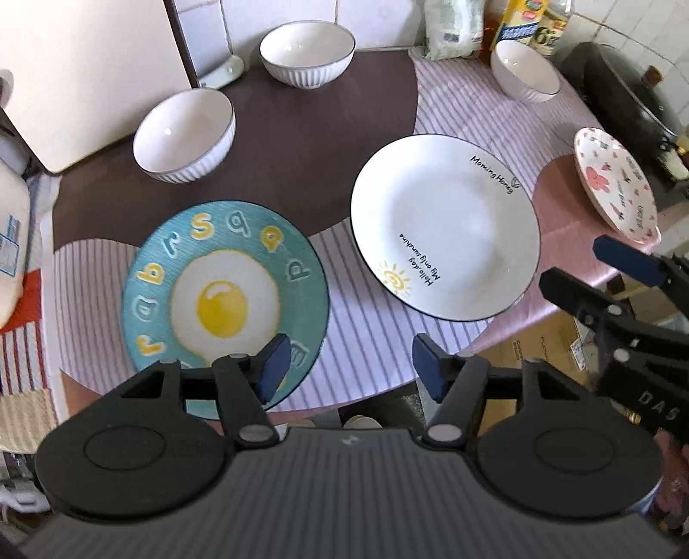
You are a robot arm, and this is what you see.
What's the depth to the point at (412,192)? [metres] approximately 0.323m
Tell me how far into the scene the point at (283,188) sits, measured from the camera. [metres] approximately 0.322m
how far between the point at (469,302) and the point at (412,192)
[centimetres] approximately 12.7cm
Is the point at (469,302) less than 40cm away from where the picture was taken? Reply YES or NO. YES
